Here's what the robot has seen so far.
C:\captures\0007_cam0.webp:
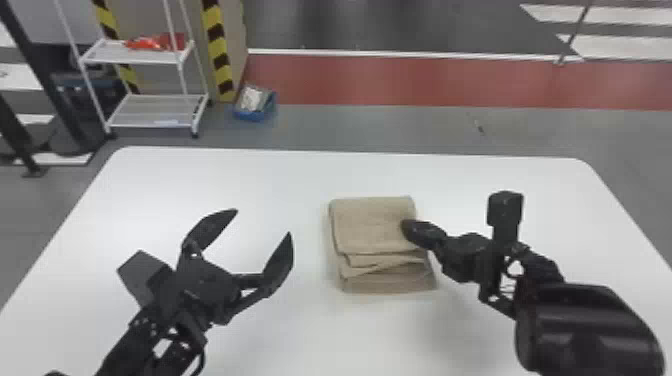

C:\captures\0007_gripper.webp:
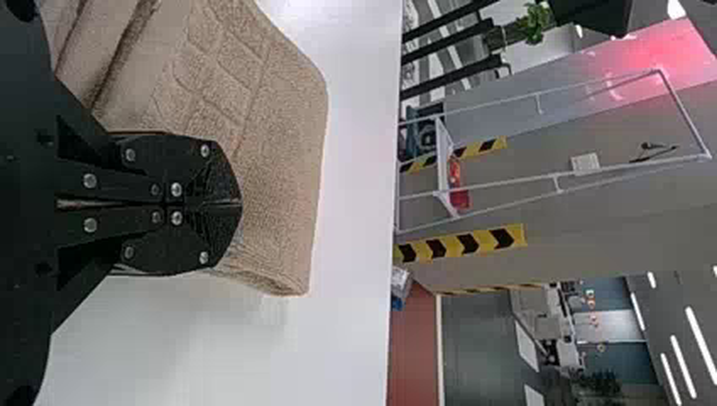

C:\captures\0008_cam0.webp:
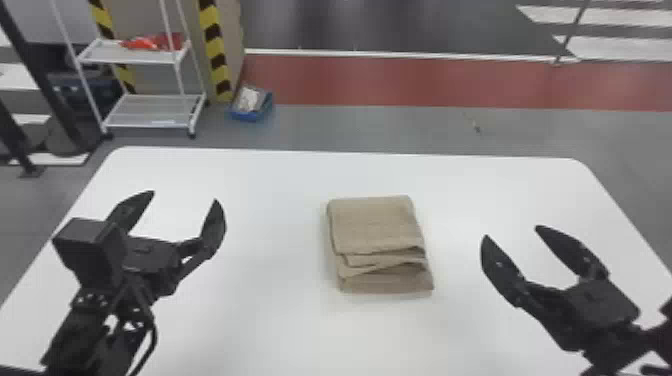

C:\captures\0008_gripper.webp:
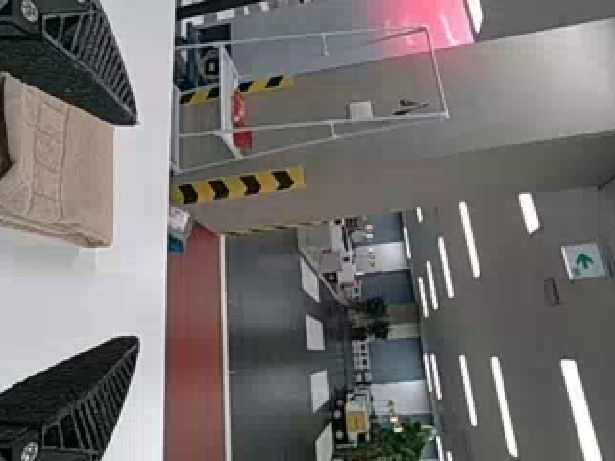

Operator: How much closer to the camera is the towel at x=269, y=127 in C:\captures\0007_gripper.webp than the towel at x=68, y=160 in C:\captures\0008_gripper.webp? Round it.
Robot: 14 centimeters
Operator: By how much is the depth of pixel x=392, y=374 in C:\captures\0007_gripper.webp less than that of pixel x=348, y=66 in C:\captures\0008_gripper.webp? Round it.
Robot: 37 centimeters
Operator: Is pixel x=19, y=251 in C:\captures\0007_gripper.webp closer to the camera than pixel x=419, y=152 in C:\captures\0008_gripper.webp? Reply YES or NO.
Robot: YES
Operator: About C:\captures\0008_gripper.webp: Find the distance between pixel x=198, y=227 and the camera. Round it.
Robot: 294 centimeters
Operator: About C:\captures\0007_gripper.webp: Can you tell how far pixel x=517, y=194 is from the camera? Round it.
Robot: 204 centimeters
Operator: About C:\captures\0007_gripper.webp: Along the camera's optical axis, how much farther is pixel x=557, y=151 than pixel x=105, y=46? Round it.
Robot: 191 centimeters
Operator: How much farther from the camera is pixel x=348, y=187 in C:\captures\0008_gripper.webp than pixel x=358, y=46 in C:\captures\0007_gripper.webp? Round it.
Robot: 200 centimeters
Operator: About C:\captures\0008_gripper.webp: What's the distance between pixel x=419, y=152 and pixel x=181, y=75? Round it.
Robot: 161 centimeters
